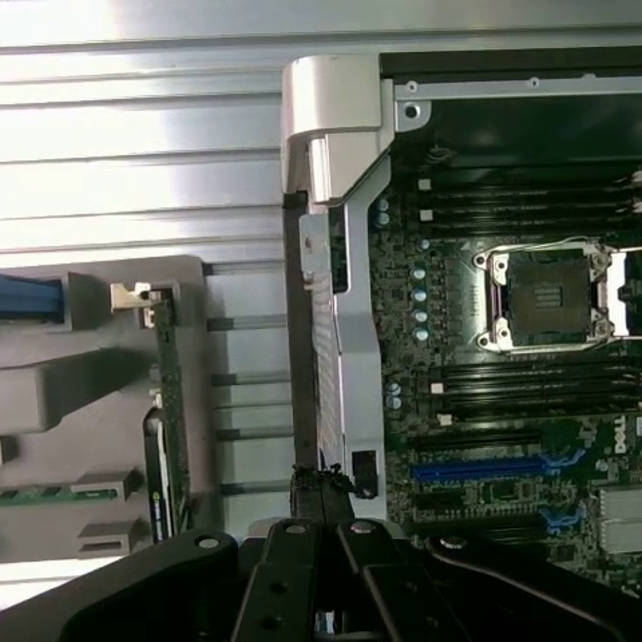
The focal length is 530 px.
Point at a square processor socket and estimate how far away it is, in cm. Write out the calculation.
Pixel: (546, 288)
Endpoints: (488, 298), (602, 295)
Span in pixels = √((602 − 488)² + (298 − 295)²) = 114 px
True span ≈ 8.0 cm
Distance from the camera = focal length × true span ÷ span in pixels = 530 × 8.0 ÷ 114 = 37.2 cm
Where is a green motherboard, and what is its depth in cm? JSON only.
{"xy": [565, 442], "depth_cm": 36.7}
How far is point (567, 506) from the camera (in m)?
0.370
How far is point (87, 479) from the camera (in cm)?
36.1
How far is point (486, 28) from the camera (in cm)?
37.1
